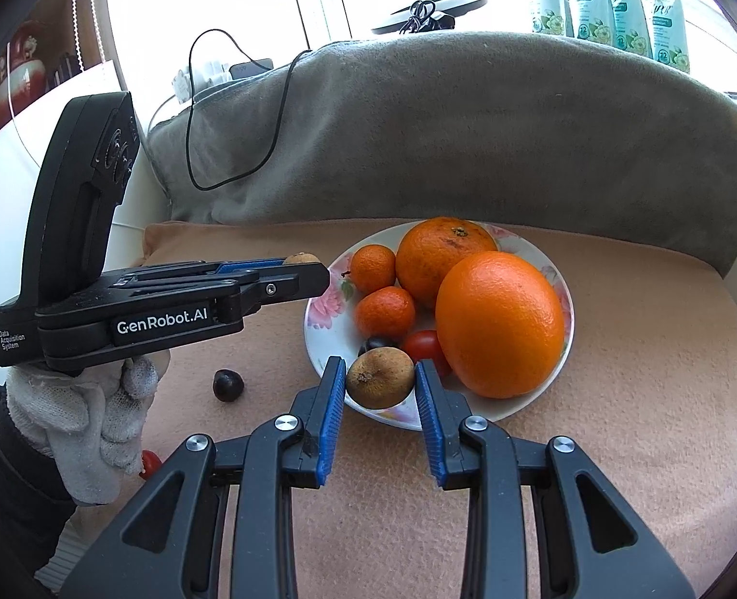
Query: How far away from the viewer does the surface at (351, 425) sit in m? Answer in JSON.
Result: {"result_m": 0.170}
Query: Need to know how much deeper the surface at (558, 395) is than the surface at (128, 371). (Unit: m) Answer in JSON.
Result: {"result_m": 0.045}
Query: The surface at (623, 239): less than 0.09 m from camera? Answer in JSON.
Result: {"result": false}
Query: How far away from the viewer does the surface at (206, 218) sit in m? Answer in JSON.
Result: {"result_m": 0.414}
